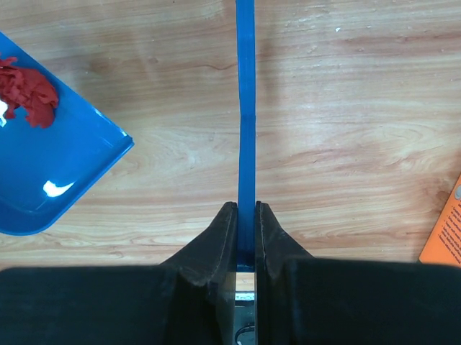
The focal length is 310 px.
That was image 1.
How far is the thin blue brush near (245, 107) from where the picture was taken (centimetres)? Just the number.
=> 15.0
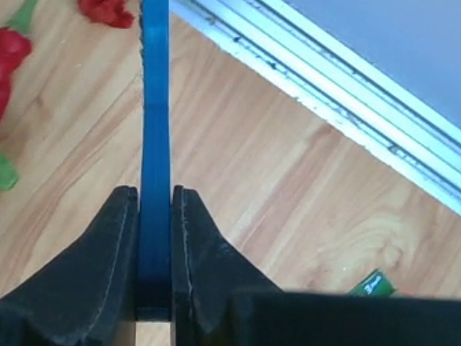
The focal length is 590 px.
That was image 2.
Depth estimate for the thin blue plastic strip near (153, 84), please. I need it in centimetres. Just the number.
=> 13.4
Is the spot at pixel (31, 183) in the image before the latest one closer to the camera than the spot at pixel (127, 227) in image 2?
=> nope
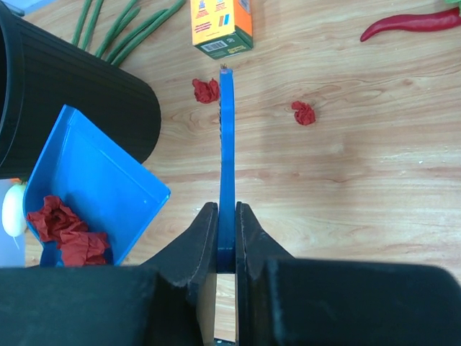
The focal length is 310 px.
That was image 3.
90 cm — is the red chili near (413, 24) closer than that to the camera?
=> yep
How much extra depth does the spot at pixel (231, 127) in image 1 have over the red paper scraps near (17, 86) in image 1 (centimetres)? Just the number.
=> 7.9
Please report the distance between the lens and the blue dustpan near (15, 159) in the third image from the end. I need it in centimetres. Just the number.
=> 23.1
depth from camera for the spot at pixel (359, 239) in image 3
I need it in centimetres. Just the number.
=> 41.0
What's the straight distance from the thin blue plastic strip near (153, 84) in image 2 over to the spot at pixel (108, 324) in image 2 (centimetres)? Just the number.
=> 7.0
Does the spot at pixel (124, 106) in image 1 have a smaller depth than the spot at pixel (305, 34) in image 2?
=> yep
